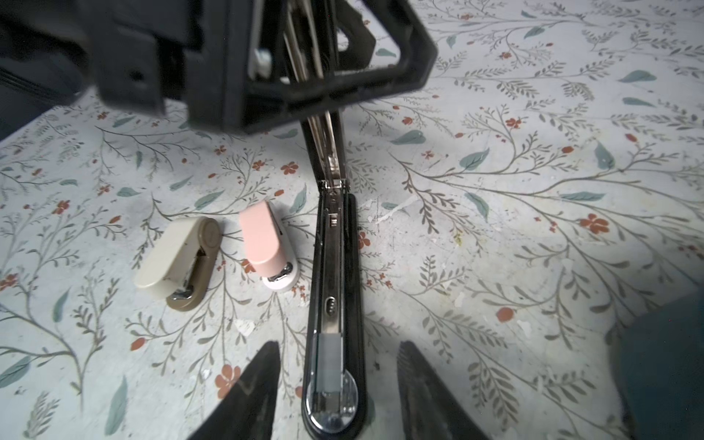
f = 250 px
### Need the left-right offset of the beige mini stapler at pixel (x=174, y=272) wrt the fingertips. Give it in centimetres.
left: 10.8 centimetres

### Quick one: depth of the beige mini stapler at pixel (x=174, y=272), in centimetres?
16.5 centimetres

